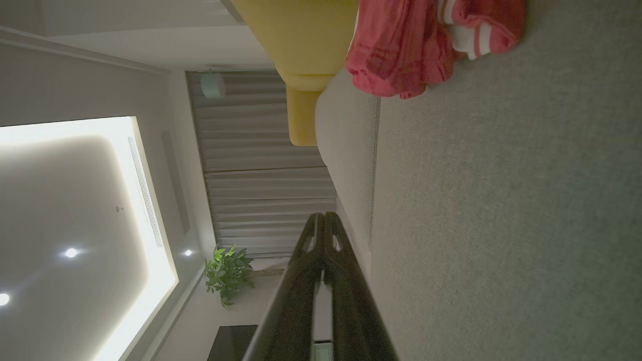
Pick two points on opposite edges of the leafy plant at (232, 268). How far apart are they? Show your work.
Physical size ~ 64.8 cm
Opposite edges: (207, 289), (247, 257)
Size in the image = sqrt((247 - 207)**2 + (289 - 257)**2) = 51 px
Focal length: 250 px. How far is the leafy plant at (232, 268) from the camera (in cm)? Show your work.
Distance = focal length * physical size / size in the image = 250 * 64.8 / 51 = 317.6 cm
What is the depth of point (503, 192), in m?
0.14
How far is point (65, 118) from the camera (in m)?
1.84
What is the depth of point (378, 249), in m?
0.39
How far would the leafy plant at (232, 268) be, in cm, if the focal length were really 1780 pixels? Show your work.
Distance = focal length * physical size / size in the image = 1780 * 64.8 / 51 = 2261.6 cm
